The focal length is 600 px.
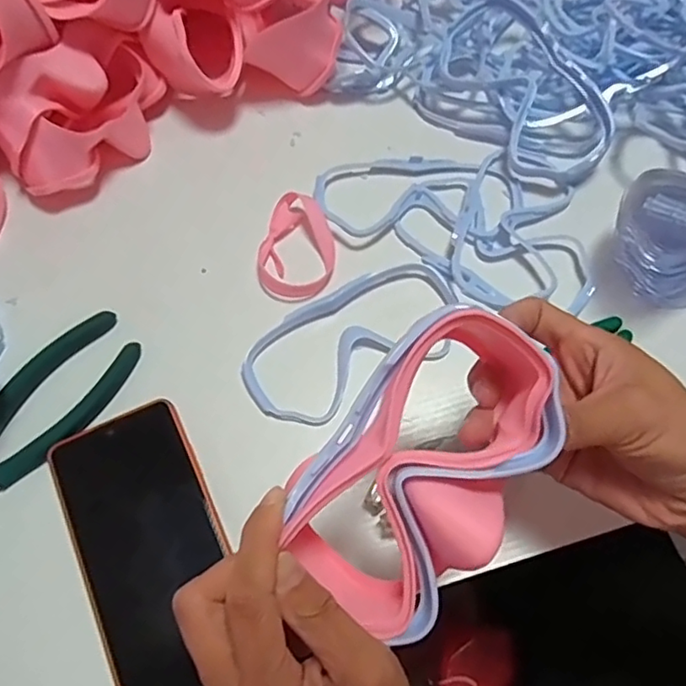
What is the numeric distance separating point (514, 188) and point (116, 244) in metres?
0.291

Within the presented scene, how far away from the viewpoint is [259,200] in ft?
1.451

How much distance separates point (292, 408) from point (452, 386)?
0.331ft

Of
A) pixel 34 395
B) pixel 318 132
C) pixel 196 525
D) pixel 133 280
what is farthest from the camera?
pixel 318 132

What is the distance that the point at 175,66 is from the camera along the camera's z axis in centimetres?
46.3

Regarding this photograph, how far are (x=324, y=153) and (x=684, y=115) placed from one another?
0.884 feet

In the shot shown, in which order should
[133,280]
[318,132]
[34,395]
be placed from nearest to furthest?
[34,395] < [133,280] < [318,132]

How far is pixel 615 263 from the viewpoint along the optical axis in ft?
1.308

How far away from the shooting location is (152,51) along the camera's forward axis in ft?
1.519

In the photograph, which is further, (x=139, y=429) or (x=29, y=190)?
(x=29, y=190)

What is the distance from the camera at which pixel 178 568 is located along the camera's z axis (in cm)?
32.9

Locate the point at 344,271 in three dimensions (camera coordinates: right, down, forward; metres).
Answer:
(0.001, -0.049, 0.420)

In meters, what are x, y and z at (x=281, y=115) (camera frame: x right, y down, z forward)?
(-0.049, -0.181, 0.488)

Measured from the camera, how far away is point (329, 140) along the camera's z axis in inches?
18.58

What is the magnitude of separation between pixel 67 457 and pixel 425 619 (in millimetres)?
232

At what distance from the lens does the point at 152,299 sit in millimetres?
413

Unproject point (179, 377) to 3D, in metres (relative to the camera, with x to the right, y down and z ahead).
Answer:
(-0.105, 0.022, 0.388)

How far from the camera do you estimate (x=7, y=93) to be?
408 millimetres

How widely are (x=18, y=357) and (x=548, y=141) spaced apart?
1.344ft

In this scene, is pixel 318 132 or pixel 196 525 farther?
pixel 318 132

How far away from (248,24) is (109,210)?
19.5cm

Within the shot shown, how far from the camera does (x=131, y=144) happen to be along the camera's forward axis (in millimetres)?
457
